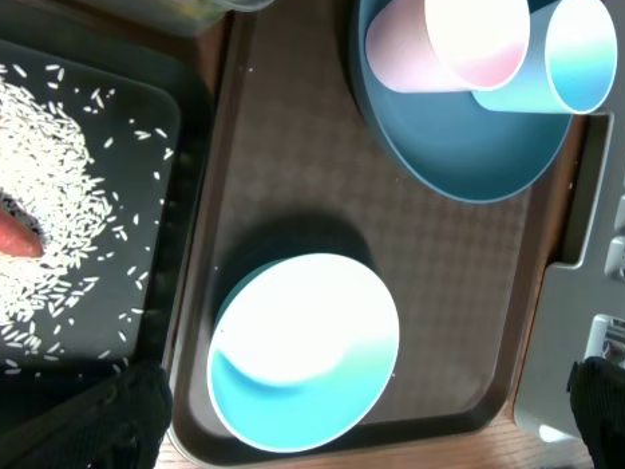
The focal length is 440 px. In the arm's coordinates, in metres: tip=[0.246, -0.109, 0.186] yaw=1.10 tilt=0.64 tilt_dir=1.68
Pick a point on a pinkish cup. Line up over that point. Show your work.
Pinkish cup: at (451, 40)
Spot straight below the gripper: (197, 251)
Error right in the image ≈ 0.144 m
Error up in the image ≈ 0.127 m
Image right, in the arm's axes = (cos(yaw), sin(yaw)) = (cos(1.10), sin(1.10)) = (0.454, 0.891)
Image up, in the arm's axes = (-sin(yaw), cos(yaw)) = (-0.891, 0.454)
Move = error right · image right + error up · image up = 0.144 · (0.454, 0.891) + 0.127 · (-0.891, 0.454) = (-0.048, 0.186) m
Target = tip + move = (0.246, -0.109) + (-0.048, 0.186) = (0.198, 0.077) m
Length of the move = √((-0.048)² + 0.186²) = 0.192 m
Lined up to begin with (within 0.02 m)? 0.192 ≥ 0.02, so no
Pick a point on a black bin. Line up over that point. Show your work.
Black bin: at (165, 188)
Spot straight below the gripper: (197, 251)
Error right in the image ≈ -0.015 m
Error up in the image ≈ 0.036 m
Image right, in the arm's axes = (cos(yaw), sin(yaw)) = (cos(1.10), sin(1.10)) = (0.454, 0.891)
Image up, in the arm's axes = (-sin(yaw), cos(yaw)) = (-0.891, 0.454)
Move = error right · image right + error up · image up = -0.015 · (0.454, 0.891) + 0.036 · (-0.891, 0.454) = (-0.039, 0.003) m
Target = tip + move = (0.246, -0.109) + (-0.039, 0.003) = (0.207, -0.106) m
Length of the move = √((-0.039)² + 0.003²) = 0.039 m
Lined up to begin with (within 0.02 m)? 0.039 ≥ 0.02, so no
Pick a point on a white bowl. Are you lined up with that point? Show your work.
White bowl: at (304, 351)
Spot straight below the gripper: (197, 251)
Error right in the image ≈ 0.067 m
Error up in the image ≈ -0.076 m
Image right, in the arm's axes = (cos(yaw), sin(yaw)) = (cos(1.10), sin(1.10)) = (0.454, 0.891)
Image up, in the arm's axes = (-sin(yaw), cos(yaw)) = (-0.891, 0.454)
Move = error right · image right + error up · image up = 0.067 · (0.454, 0.891) + (-0.076) · (-0.891, 0.454) = (0.098, 0.025) m
Target = tip + move = (0.246, -0.109) + (0.098, 0.025) = (0.344, -0.084) m
Length of the move = √(0.098² + 0.025²) = 0.101 m
Lined up (within 0.02 m)? 0.101 ≥ 0.02, so no
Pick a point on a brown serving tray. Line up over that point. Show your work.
Brown serving tray: at (473, 295)
Spot straight below the gripper: (197, 251)
Error right in the image ≈ 0.226 m
Error up in the image ≈ -0.060 m
Image right, in the arm's axes = (cos(yaw), sin(yaw)) = (cos(1.10), sin(1.10)) = (0.454, 0.891)
Image up, in the arm's axes = (-sin(yaw), cos(yaw)) = (-0.891, 0.454)
Move = error right · image right + error up · image up = 0.226 · (0.454, 0.891) + (-0.060) · (-0.891, 0.454) = (0.156, 0.174) m
Target = tip + move = (0.246, -0.109) + (0.156, 0.174) = (0.402, 0.065) m
Length of the move = √(0.156² + 0.174²) = 0.234 m
Lined up to begin with (within 0.02 m)? 0.234 ≥ 0.02, so no
